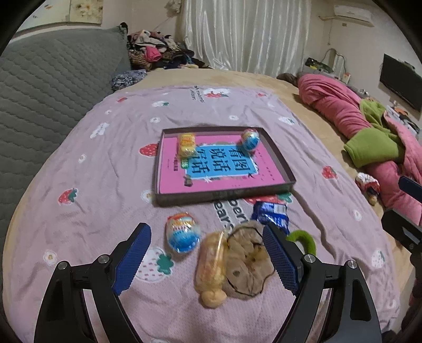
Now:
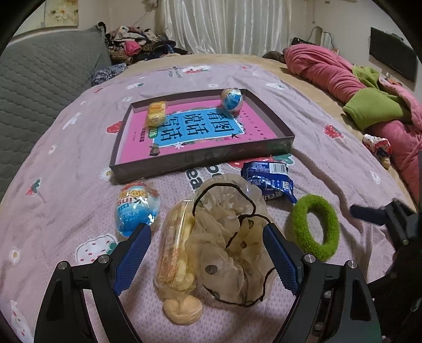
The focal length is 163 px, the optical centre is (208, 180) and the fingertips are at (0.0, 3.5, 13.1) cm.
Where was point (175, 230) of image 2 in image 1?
[215, 249]
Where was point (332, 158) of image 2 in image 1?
[323, 199]
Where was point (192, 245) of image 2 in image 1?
[225, 259]
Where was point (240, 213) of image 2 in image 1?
[254, 242]
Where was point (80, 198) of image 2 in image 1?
[124, 215]
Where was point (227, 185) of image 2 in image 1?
[250, 227]
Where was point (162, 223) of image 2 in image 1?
[198, 242]
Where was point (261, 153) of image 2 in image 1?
[269, 192]
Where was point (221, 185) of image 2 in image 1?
[247, 228]
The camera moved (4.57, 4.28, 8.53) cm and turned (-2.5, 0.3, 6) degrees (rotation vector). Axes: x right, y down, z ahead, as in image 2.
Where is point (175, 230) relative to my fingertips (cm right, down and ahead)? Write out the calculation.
In image 1: (215, 249)
Lens distortion: small
Without the rotation = (215, 249) rotated by (2.5, -0.3, -6) degrees = (221, 240)
Parallax in x = 221 - 175 = 46 px
Pixels from centre = 221 - 208 = 13 px
Depth = (focal length × move right - pixels from centre × move ahead) / parallax = (163 × 4.57 - 13 × 8.53) / 46 = (744.91 - 110.89) / 46 = 634.02 / 46 = 13.8 cm
Right of the camera ≈ -2.9 cm
Down from the camera ≈ 4.4 cm
Offset = (right, down, depth) - fingertips = (-2.9, 4.4, 13.8) - (0.0, 3.5, 13.1) = (-2.9, 0.9, 0.7) cm
Would the fingertips close on that exact spot? maybe
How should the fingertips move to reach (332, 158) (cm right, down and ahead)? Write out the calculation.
In image 1: (323, 199)
Lens distortion: too large to triangulate
Depth by eye ≈ 24.0 cm
Right of the camera ≈ 23.4 cm
Down from the camera ≈ -4.2 cm
Offset = (right, down, depth) - fingertips = (23.4, -4.2, 24.0) - (0.0, 3.5, 13.1) = (23.4, -7.7, 10.9) cm
Would the fingertips close on that exact spot? no
